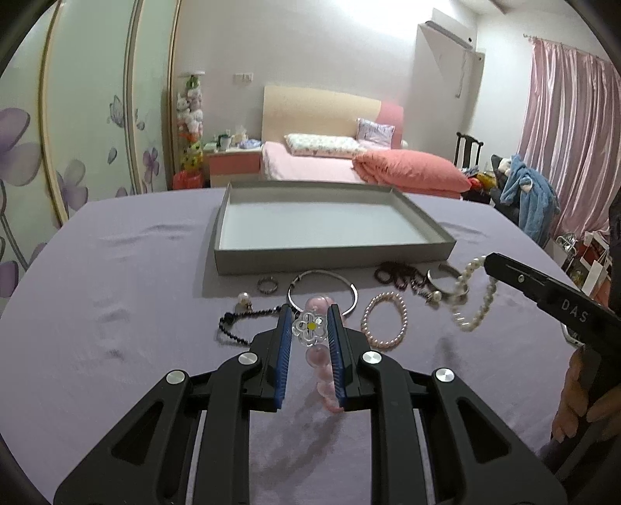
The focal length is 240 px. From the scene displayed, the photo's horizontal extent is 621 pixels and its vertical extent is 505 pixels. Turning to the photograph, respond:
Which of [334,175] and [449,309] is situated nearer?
[449,309]

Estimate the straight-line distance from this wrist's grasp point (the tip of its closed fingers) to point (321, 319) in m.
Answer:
0.010

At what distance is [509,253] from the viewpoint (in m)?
0.371

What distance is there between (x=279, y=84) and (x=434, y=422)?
92.01 inches

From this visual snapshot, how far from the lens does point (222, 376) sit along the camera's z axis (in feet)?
0.212

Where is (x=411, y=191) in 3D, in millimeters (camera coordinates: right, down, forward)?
(590, -355, 1279)

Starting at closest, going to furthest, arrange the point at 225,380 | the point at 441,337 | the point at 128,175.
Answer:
the point at 225,380, the point at 441,337, the point at 128,175

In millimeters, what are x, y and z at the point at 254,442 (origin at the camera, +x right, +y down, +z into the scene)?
(-37, 126, 119)

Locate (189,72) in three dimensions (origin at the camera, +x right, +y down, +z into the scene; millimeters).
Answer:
(-1056, -1576, 1449)

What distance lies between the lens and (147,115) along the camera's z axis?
118.0cm

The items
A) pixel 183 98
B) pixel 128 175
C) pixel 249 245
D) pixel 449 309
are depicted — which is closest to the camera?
pixel 449 309

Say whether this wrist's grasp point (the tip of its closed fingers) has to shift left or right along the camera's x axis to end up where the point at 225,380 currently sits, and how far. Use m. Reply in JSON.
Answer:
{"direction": "left", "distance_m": 0.026}

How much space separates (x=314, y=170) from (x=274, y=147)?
611 millimetres

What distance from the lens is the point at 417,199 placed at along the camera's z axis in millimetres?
512

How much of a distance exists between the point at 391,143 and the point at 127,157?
7.632ft

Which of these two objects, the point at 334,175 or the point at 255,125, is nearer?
the point at 334,175

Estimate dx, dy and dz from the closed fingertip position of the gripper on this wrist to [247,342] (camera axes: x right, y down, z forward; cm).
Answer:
(-5.2, 4.0, 5.2)

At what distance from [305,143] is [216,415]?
1.961 metres

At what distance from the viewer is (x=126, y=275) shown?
8.70 inches

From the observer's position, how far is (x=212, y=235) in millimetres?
303

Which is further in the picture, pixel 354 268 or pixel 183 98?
pixel 183 98

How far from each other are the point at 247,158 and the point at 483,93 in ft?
9.706

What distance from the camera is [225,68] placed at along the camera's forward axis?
1548 millimetres

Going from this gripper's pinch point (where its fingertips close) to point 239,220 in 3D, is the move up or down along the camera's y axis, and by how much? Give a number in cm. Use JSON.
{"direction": "up", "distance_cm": 8.1}

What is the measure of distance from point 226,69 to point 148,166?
3.580ft

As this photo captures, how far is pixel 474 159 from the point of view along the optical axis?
2.227 m

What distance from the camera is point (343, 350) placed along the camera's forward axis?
80mm
